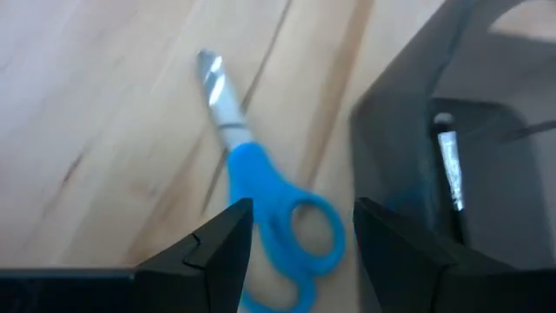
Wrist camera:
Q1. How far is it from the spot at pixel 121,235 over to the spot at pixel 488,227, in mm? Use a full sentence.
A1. Between the spot at pixel 121,235 and the spot at pixel 488,227, the distance is 184 mm.

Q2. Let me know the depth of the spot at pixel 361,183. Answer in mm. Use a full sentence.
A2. The camera depth at the spot at pixel 361,183 is 140 mm.

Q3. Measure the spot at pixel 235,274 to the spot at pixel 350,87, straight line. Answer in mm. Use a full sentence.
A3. Taking depth into account, the spot at pixel 235,274 and the spot at pixel 350,87 are 116 mm apart.

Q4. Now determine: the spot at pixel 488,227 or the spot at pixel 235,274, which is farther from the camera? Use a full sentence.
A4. Seen from the camera, of the spot at pixel 488,227 and the spot at pixel 235,274 the further one is the spot at pixel 488,227.

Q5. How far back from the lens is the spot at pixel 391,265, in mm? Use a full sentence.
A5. The distance from the camera to the spot at pixel 391,265 is 79 mm.

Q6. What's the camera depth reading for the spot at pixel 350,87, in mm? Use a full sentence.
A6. From the lens, the spot at pixel 350,87 is about 155 mm away.

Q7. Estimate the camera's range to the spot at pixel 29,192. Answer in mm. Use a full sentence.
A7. The spot at pixel 29,192 appears at a camera distance of 112 mm.

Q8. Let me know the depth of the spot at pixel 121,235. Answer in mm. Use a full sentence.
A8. Relative to the camera, the spot at pixel 121,235 sits at a depth of 116 mm.

